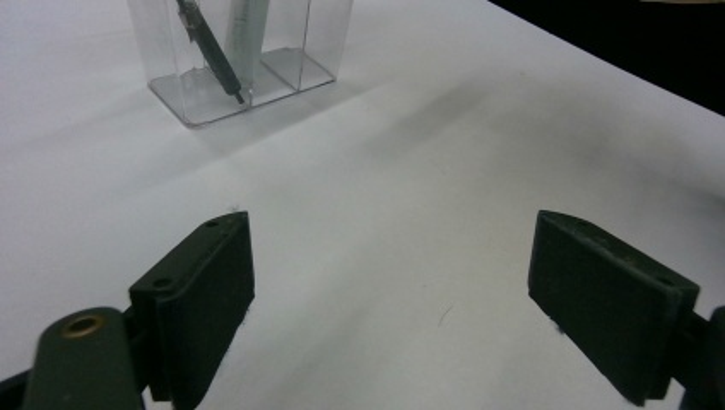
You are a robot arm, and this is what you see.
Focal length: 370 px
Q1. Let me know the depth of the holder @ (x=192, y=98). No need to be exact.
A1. 21 cm.

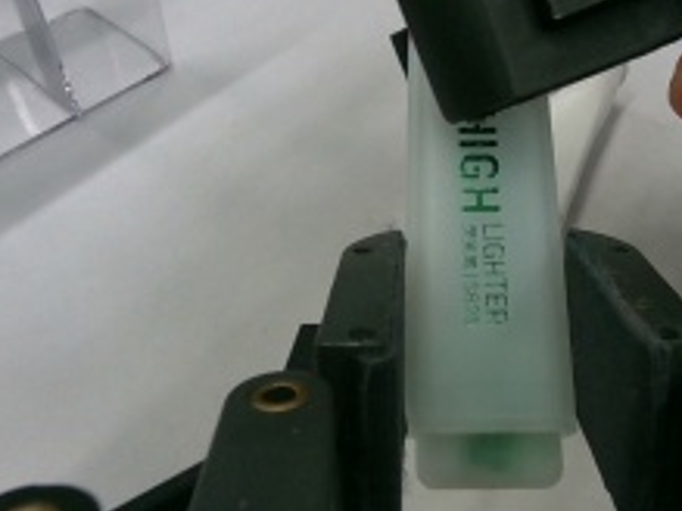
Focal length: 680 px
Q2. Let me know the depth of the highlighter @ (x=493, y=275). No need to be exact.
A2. 9 cm.

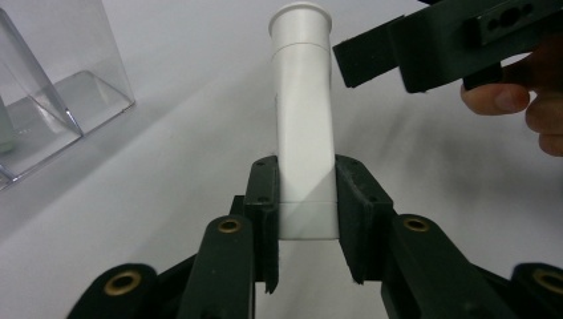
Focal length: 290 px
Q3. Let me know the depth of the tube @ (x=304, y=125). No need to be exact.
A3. 9 cm.

